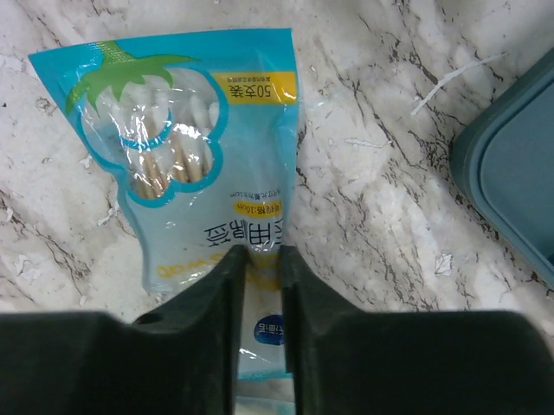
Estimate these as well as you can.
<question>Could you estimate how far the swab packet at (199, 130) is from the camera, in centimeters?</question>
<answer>12.6cm</answer>
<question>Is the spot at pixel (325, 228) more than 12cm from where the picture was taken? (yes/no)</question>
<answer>yes</answer>
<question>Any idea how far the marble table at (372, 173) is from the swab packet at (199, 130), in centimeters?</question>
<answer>7.6cm</answer>
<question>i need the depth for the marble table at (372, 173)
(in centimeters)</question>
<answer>15.1cm</answer>
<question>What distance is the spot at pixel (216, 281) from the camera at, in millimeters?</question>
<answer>100mm</answer>
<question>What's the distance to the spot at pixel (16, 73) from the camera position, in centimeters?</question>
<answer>14.7cm</answer>
